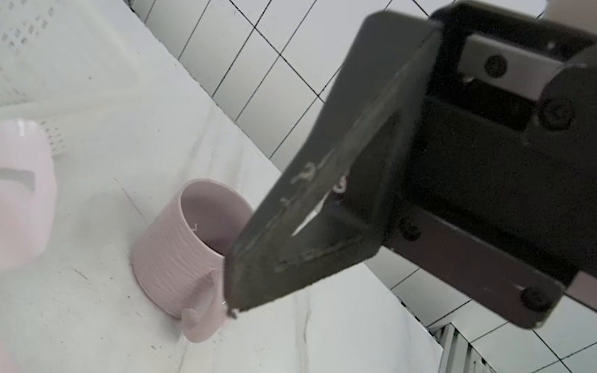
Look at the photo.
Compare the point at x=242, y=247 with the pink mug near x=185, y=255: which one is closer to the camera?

Looking at the point at x=242, y=247 and the pink mug near x=185, y=255, what sits nearer the lens is the point at x=242, y=247.

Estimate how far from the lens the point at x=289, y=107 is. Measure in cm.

The point at x=289, y=107 appears at a camera distance of 76.5 centimetres.

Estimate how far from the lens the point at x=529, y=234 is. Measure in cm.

Measured from the camera, the point at x=529, y=234 is 14.2 centimetres away.

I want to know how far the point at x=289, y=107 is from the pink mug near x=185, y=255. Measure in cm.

The estimated distance from the pink mug near x=185, y=255 to the point at x=289, y=107 is 41.6 centimetres.

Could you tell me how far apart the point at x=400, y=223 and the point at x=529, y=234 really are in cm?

Going straight from the point at x=400, y=223 to the point at x=529, y=234 covers 3.5 centimetres.

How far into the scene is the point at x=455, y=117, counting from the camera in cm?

The photo places the point at x=455, y=117 at a depth of 14.4 centimetres.

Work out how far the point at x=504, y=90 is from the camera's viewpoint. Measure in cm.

Measured from the camera, the point at x=504, y=90 is 13.9 centimetres away.

